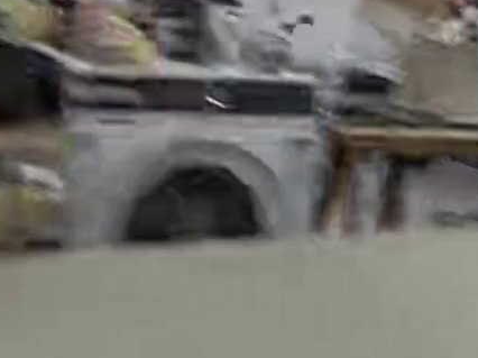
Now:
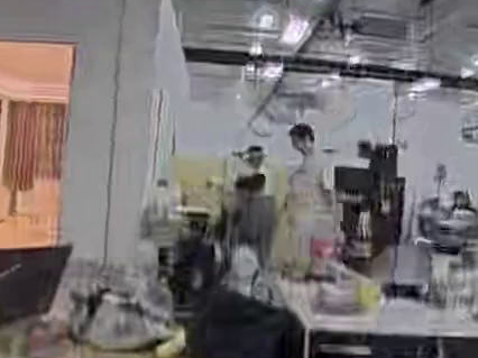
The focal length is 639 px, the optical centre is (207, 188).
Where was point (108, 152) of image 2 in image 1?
out of view
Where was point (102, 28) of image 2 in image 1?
out of view
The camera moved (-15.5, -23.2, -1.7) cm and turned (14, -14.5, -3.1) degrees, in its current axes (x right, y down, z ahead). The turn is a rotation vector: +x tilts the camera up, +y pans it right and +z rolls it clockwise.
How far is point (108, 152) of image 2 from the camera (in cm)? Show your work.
In image 1: out of view, so can't triangulate
Depth by eye: about 629.9 cm
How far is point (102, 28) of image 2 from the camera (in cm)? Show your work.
In image 1: out of view, so can't triangulate
Depth by eye: about 623.5 cm
